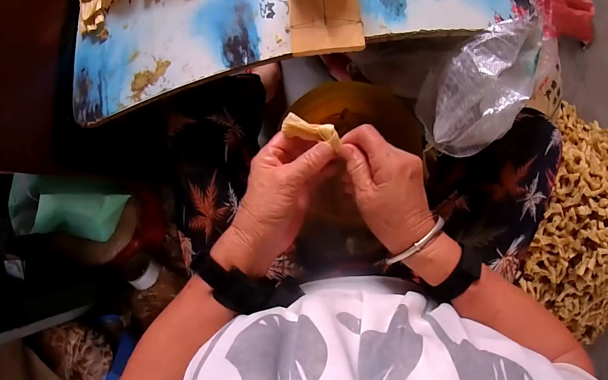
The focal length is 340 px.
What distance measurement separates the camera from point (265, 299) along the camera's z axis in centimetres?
32.3

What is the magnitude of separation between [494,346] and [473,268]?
0.287ft

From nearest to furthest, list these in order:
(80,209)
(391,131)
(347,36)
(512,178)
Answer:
(347,36), (512,178), (80,209), (391,131)

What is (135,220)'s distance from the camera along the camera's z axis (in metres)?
0.729

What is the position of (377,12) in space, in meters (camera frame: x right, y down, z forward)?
(0.076, -0.198, 0.331)

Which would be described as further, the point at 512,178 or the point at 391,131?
the point at 391,131

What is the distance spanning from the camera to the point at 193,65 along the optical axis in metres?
0.346

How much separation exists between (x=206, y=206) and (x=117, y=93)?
0.589 feet

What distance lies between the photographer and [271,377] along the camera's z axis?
7.27 inches

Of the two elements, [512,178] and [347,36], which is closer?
[347,36]

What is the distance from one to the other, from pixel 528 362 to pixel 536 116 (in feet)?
1.184

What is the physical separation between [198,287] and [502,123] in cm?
34.8

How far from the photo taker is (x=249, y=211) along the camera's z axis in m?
0.305

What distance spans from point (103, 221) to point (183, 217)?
354 millimetres

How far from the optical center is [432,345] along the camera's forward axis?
206 millimetres

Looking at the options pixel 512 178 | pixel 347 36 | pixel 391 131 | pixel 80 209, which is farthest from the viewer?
pixel 391 131

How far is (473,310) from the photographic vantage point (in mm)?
270

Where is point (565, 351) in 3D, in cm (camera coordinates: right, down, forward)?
(25.6, 14.5, 23.0)

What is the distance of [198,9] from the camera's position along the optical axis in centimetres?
35.1

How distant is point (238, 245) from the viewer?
0.300 m

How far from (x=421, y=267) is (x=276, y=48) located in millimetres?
262

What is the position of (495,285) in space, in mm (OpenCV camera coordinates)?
(177, 83, 270)
